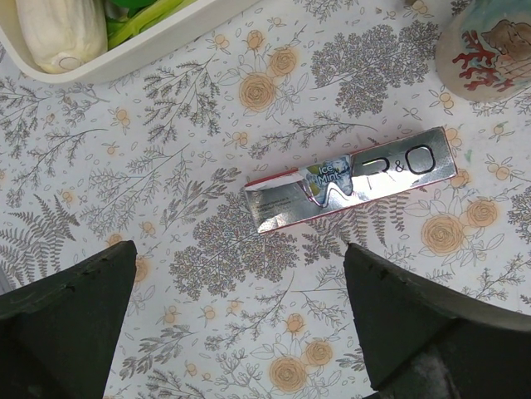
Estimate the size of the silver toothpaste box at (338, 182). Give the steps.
Actual span: about 18.3 cm
Edge pixels: (251, 209), (449, 150)
Span in pixels = sqrt((449 - 251)^2 + (209 - 150)^2) = 207 px
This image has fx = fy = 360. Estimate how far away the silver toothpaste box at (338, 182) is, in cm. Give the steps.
Depth = focal length * actual span / span in pixels = 360 * 18.3 / 207 = 31.8 cm
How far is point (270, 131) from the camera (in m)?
0.379
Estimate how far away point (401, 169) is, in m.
0.317
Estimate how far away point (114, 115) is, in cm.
41.0
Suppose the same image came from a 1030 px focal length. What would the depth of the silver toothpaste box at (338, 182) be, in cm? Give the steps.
Depth = focal length * actual span / span in pixels = 1030 * 18.3 / 207 = 91.1 cm
